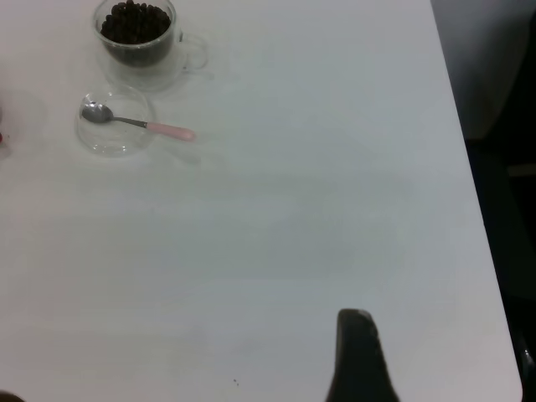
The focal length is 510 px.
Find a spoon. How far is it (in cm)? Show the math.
Position in the image: (95, 112)
Opposite edges: (83, 109), (190, 140)
Apparent size = √((190 - 83)² + (140 - 109)²) = 111 px
Physical size ≈ 12.3 cm
Distance from the camera = focal length × physical size / apparent size = 510 × 12.3 / 111 = 56.5 cm
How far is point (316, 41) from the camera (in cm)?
62.7
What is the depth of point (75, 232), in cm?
49.3
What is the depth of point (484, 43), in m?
0.927
